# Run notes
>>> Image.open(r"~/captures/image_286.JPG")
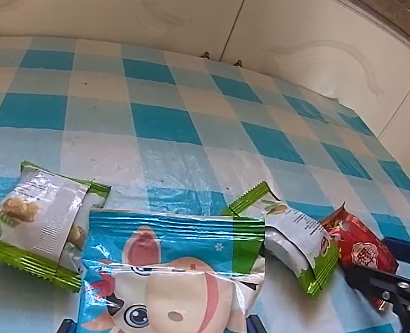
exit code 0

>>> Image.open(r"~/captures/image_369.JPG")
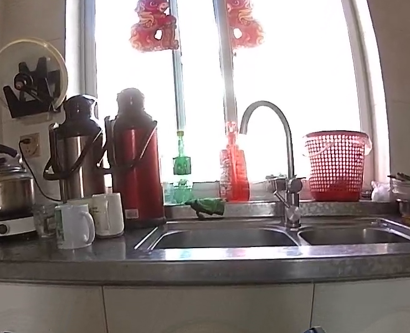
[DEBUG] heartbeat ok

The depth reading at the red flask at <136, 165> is 38.4 in.
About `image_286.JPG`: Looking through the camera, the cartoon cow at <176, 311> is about 4.3 in away.
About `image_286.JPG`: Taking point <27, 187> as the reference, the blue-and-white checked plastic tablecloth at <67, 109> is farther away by 4.4 in.
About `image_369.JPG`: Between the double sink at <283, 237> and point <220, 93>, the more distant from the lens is point <220, 93>.
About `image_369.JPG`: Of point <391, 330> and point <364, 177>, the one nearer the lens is point <391, 330>.
